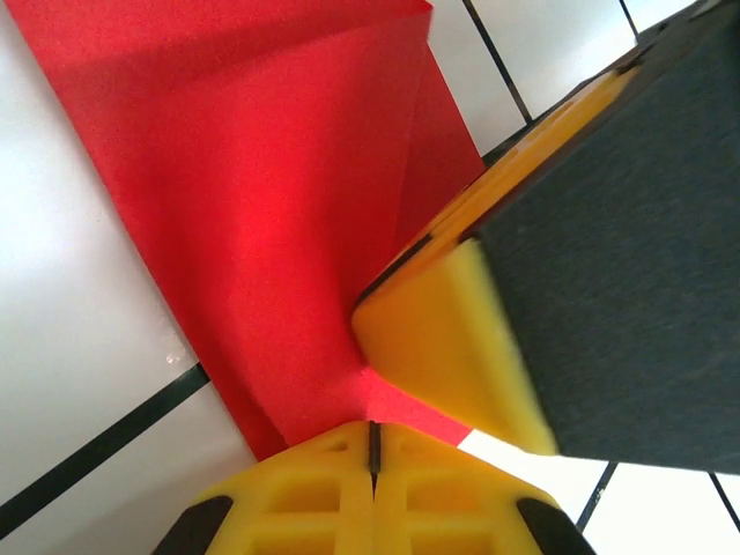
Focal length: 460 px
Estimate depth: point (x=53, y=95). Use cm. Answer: 7.7 cm.
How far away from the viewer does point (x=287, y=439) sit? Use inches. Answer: 3.5 in.
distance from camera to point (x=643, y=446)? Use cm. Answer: 6.2 cm.
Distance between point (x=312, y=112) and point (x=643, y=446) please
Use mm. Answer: 89 mm.
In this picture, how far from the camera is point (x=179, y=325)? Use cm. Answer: 8.1 cm.
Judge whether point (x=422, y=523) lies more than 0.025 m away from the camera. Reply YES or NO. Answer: YES.
